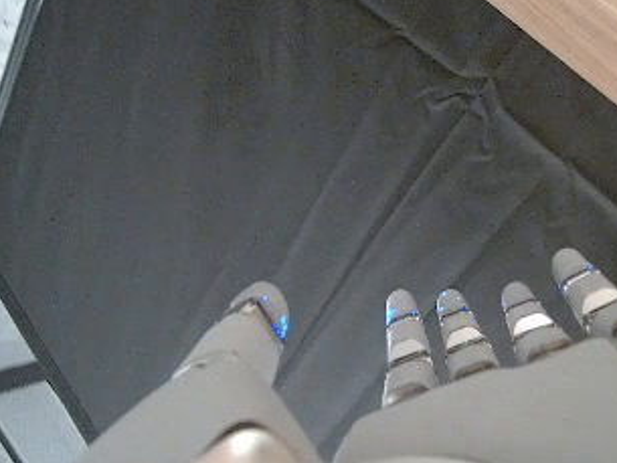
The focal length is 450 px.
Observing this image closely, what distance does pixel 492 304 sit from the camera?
46.4cm

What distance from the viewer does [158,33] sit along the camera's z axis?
775mm

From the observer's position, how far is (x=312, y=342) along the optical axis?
59.2 cm

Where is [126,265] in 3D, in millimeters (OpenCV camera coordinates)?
(-280, 54, 805)

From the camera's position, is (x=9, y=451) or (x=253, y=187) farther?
(x=9, y=451)

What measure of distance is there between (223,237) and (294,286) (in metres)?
0.14

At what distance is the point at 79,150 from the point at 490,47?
27.74 inches

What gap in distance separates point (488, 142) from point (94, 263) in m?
0.68

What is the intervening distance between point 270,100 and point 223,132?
3.44 inches

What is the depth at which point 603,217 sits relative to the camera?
409 millimetres

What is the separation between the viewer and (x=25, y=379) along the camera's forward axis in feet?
5.01

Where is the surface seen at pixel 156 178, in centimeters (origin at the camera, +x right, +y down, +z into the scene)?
(-22.0, -7.2, 76.5)

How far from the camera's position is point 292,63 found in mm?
625

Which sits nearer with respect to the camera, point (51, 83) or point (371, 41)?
point (371, 41)

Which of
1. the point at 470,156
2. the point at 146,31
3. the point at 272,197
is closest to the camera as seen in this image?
the point at 470,156

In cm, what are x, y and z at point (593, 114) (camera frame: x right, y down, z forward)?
(29.3, -11.3, 42.0)

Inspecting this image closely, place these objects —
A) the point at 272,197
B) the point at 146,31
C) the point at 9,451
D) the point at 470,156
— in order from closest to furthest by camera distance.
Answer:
the point at 470,156
the point at 272,197
the point at 146,31
the point at 9,451

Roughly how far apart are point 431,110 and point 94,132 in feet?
1.97

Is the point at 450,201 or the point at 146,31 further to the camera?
the point at 146,31

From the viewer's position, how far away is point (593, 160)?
417mm

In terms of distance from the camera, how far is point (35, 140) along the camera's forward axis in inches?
38.01

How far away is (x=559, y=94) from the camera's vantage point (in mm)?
439

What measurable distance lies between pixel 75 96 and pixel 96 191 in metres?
0.16
